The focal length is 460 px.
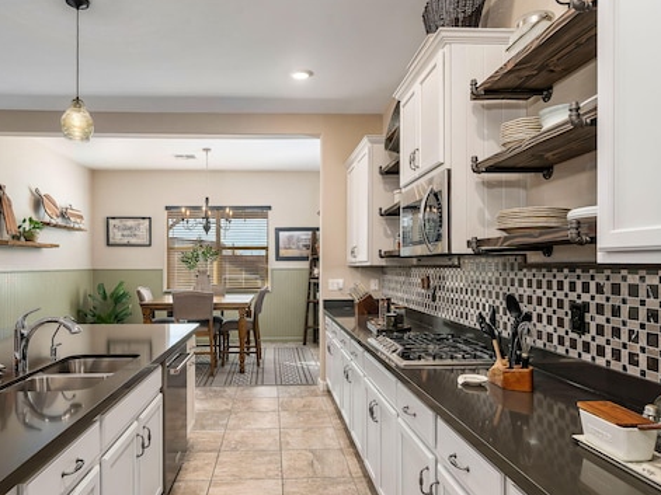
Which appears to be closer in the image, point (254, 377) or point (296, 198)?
point (254, 377)

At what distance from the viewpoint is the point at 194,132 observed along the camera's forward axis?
4.49 m

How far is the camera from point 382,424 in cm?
220

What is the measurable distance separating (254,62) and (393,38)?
1.05 metres

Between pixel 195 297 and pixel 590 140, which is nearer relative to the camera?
pixel 590 140

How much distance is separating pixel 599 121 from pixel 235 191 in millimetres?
6820

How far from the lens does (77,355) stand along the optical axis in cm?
206

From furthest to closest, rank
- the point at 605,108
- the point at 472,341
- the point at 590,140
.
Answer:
the point at 472,341, the point at 590,140, the point at 605,108

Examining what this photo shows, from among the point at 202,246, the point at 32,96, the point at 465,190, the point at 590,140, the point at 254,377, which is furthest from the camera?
the point at 202,246

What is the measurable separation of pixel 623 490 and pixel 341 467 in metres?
2.25

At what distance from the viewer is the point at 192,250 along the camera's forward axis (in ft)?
23.9

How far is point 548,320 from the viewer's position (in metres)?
1.88

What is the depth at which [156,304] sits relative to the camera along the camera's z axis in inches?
214

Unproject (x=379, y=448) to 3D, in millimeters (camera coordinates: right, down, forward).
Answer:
(239, 993, 2257)

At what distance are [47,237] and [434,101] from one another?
18.0 ft

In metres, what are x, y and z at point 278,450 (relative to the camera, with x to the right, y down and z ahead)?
(-0.36, 1.42, 3.13)

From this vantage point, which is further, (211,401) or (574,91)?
(211,401)

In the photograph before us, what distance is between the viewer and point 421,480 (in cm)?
157

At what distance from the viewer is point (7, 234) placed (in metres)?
4.71

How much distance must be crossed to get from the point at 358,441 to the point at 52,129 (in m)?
4.00

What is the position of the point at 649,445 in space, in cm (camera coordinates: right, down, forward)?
(67, 42, 101)

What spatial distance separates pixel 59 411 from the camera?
1.25m

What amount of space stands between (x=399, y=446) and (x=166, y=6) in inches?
108
